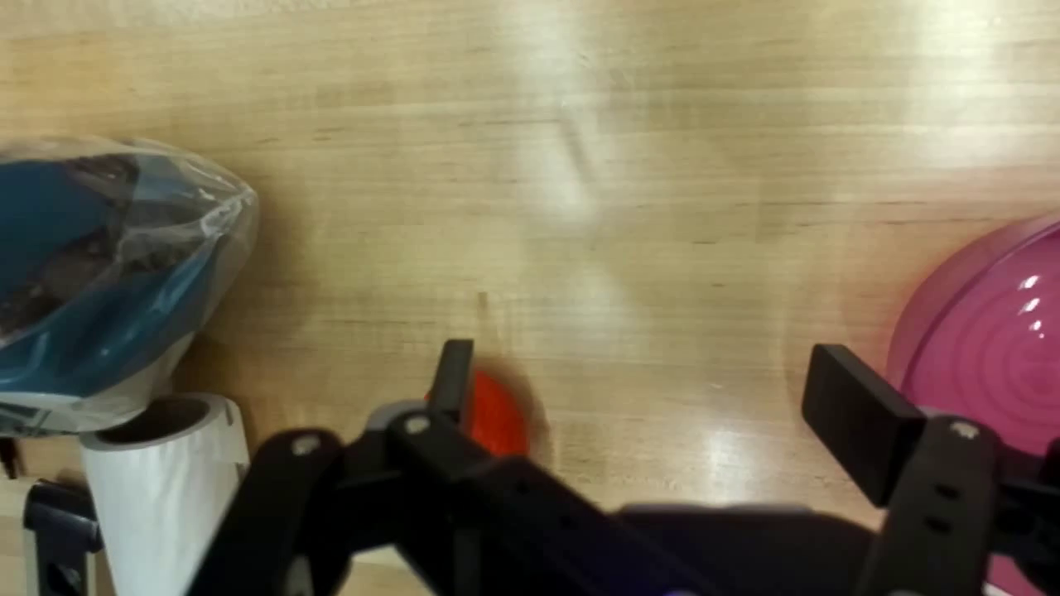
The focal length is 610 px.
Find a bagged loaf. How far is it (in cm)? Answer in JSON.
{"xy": [108, 273], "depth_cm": 18.9}
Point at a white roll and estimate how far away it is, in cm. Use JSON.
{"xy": [170, 489], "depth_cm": 24.8}
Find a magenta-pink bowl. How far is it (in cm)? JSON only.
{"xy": [994, 348], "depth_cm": 19.8}
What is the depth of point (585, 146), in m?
0.215
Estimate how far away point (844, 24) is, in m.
0.188
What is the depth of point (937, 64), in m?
0.185
